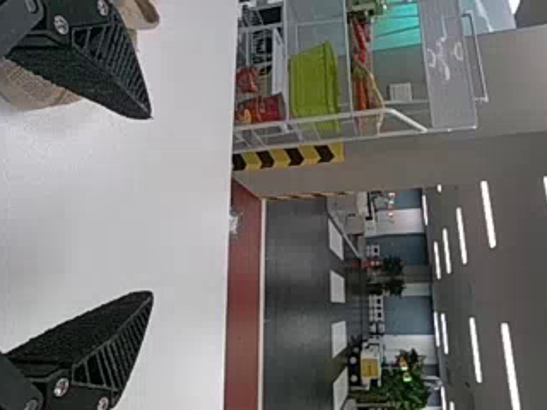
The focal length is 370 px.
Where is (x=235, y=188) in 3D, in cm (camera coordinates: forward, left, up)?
(267.2, 26.9, 11.6)

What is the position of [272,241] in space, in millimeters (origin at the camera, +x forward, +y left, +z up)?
(3436, 2, -338)

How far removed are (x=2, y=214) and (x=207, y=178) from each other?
268mm

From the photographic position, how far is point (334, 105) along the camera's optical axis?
1.64 m

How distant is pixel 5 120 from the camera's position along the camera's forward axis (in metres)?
0.23

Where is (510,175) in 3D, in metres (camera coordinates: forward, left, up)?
(2.494, -1.664, 0.210)

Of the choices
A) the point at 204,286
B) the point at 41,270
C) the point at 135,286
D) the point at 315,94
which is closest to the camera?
the point at 41,270

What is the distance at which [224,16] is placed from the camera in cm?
57.4

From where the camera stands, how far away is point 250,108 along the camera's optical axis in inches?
67.83

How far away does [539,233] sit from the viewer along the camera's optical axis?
13.040 feet

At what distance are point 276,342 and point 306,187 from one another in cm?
144.1

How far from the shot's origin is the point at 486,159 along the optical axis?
224.2 centimetres

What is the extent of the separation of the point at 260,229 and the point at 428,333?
931.1 centimetres

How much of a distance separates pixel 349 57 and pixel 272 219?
2.10 meters

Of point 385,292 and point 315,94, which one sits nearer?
point 315,94

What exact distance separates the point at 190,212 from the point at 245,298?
93.64 inches

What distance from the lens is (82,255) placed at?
0.929ft

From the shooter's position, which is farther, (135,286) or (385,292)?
(385,292)

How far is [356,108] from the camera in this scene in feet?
5.01

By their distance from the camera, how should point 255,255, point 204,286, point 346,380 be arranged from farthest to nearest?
point 346,380 > point 255,255 > point 204,286

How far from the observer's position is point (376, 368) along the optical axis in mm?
7763

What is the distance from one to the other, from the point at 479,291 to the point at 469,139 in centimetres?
582.4

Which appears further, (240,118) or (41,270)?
(240,118)
